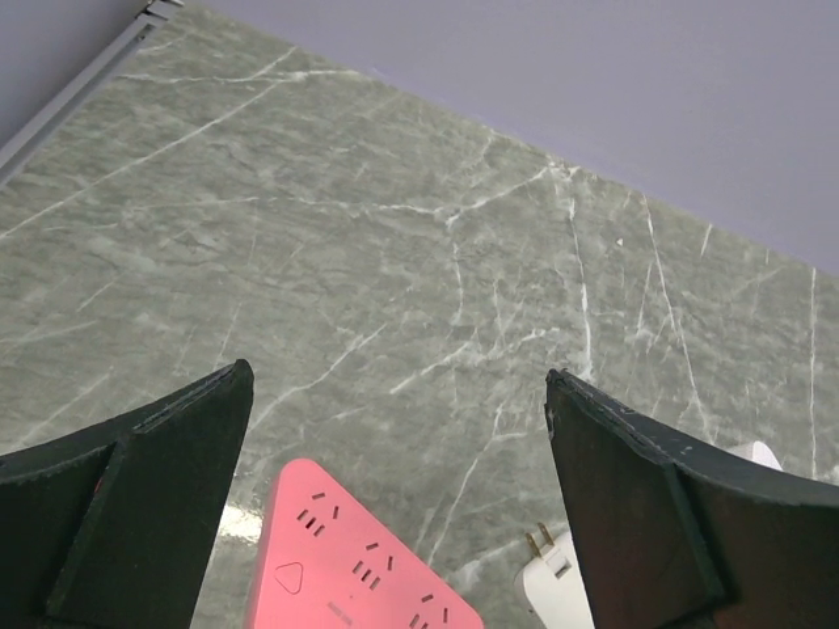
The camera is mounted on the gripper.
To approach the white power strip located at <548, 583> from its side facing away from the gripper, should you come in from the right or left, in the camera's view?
right

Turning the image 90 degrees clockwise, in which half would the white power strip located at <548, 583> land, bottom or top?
bottom

